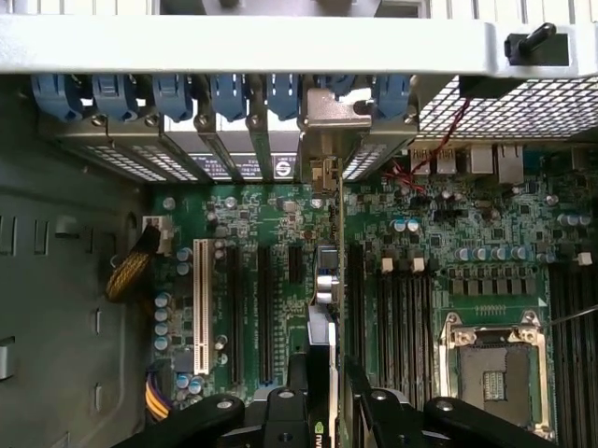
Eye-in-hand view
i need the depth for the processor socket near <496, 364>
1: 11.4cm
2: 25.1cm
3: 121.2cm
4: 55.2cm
2
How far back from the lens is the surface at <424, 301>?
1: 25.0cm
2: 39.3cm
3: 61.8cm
1
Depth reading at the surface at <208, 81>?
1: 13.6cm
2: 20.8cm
1
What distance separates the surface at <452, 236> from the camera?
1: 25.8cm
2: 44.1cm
1
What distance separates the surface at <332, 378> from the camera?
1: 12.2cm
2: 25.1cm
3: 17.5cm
1
